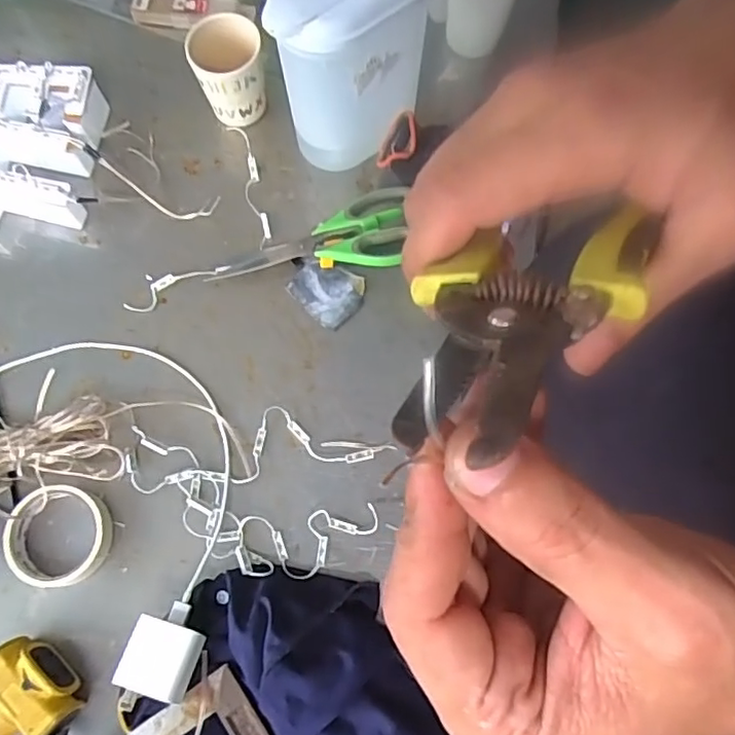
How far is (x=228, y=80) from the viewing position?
62.8 centimetres

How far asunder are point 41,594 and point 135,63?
586 millimetres

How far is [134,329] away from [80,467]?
0.147 meters

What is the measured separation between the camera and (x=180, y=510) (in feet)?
1.853

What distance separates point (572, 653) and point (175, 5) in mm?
815

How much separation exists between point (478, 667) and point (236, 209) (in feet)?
1.940

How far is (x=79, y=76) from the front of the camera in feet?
2.170

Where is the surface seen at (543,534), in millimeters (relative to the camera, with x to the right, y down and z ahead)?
(37, 35, 129)

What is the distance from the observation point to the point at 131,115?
69.7 cm

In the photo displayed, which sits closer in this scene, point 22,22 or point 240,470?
point 240,470

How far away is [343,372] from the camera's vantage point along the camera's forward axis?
1.958 feet

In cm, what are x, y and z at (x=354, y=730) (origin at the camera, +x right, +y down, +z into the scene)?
(-1.1, 29.3, 47.8)

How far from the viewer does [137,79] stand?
710mm

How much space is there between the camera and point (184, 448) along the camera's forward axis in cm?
57.6

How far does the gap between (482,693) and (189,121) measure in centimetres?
69.8

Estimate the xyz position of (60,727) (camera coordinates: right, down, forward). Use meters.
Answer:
(-0.252, 0.295, 0.476)

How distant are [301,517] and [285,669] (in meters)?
0.135

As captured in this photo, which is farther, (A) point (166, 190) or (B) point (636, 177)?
(A) point (166, 190)

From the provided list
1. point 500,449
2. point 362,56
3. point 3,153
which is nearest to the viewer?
point 500,449

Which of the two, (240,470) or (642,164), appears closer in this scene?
(642,164)

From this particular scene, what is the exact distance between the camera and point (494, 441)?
0.410 feet

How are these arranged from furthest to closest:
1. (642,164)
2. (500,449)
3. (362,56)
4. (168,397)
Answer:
(168,397) → (362,56) → (642,164) → (500,449)

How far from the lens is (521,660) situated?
14.6 centimetres
